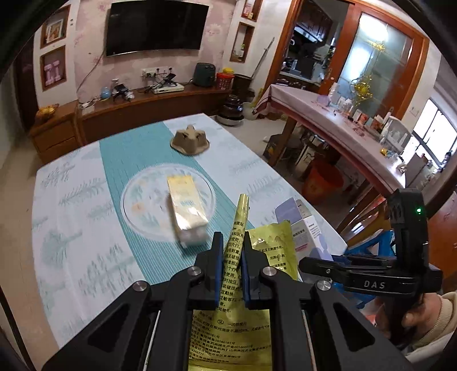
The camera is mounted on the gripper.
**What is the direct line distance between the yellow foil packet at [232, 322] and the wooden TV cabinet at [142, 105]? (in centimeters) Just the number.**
174.7

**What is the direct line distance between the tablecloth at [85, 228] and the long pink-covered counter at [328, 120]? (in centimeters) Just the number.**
117.3

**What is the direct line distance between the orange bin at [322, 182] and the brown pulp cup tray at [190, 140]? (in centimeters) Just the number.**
112.9

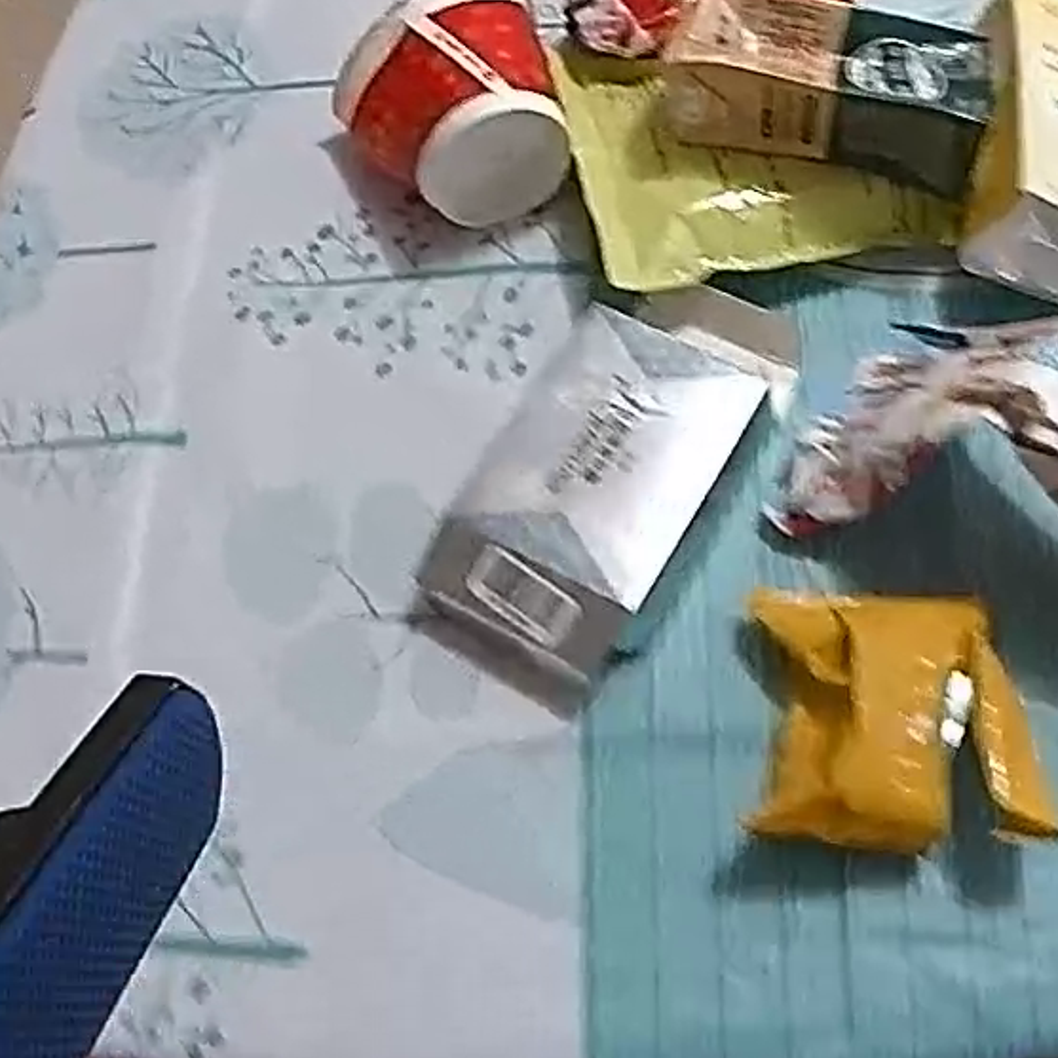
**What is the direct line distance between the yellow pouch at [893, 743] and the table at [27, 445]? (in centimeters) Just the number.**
28.3

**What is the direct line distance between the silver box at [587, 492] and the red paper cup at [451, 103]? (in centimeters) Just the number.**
13.5

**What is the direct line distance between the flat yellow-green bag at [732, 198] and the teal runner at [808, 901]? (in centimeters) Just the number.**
21.8

